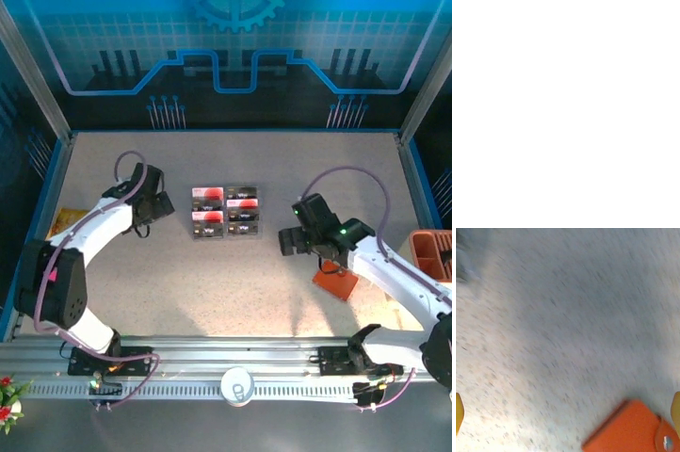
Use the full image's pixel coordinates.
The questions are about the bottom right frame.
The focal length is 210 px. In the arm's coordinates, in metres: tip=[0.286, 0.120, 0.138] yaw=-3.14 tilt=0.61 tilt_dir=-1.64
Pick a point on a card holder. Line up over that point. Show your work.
Card holder: pixel (627, 432)
Going straight down, the gripper lands at: (560, 377)
Gap right in the image ≈ 0.065 m
Gap up in the image ≈ -0.053 m
Image right, in the arm's axes = (cos(yaw), sin(yaw)) = (cos(-3.14), sin(-3.14)) = (-1.000, -0.002)
Image up, in the arm's axes = (-sin(yaw), cos(yaw)) = (0.002, -1.000)
Move = gap right · image right + gap up · image up = 0.065 · (-1.000, -0.002) + (-0.053) · (0.002, -1.000) = (-0.065, 0.053) m
New position = tip + move = (0.286, 0.120) + (-0.065, 0.053) = (0.221, 0.173) m
Distance to move = √((-0.065)² + 0.053²) = 0.084 m
Lined up before moving (within 0.02 m)? 0.084 ≥ 0.02, so no
